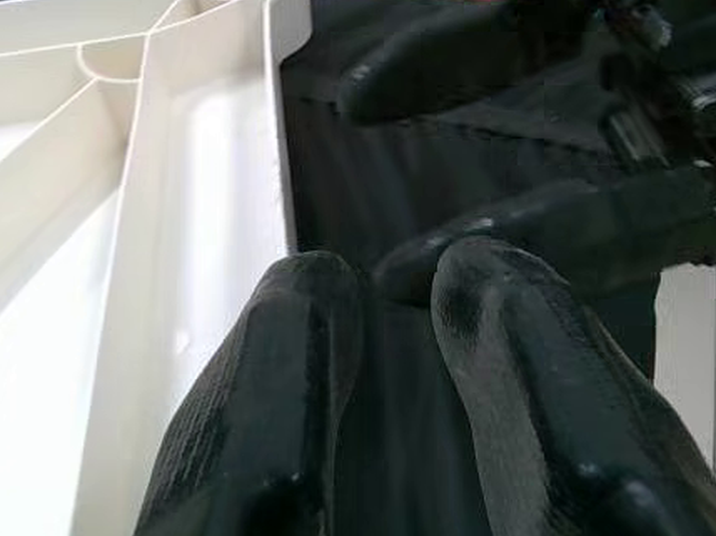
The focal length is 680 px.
Seen from the camera, pixel (334,276) lies at a depth of 8.1 cm.
Checking pixel (40,289) against pixel (378,229), the farther from the camera turns out to be pixel (378,229).
The camera is separated from pixel (64,17) by 30.6 cm.
Pixel (558,136) sits 27.7 cm from the camera.
